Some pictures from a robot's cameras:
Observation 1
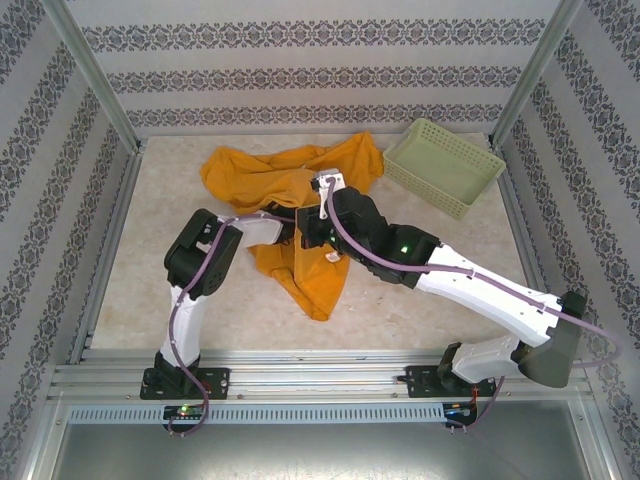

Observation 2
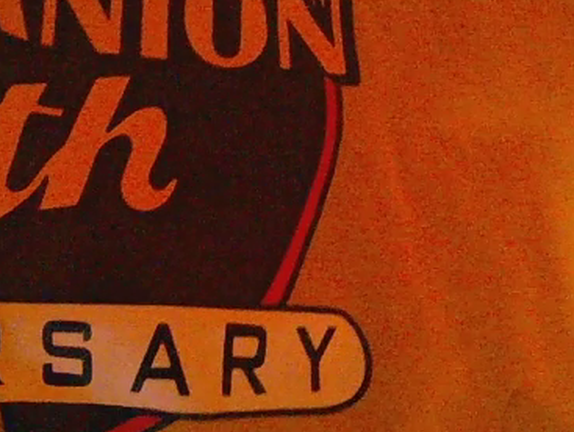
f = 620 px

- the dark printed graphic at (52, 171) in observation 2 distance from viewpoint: 0.106 metres
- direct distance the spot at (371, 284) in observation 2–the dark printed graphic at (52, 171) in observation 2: 0.063 metres
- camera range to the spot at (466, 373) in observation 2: 0.124 metres
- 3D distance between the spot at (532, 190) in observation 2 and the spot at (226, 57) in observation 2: 0.074 metres
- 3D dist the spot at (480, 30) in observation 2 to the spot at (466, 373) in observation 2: 0.080 metres
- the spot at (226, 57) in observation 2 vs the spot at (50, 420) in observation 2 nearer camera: The spot at (50, 420) in observation 2
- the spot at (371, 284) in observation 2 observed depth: 0.122 metres
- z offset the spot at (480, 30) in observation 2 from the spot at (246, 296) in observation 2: 0.036 metres
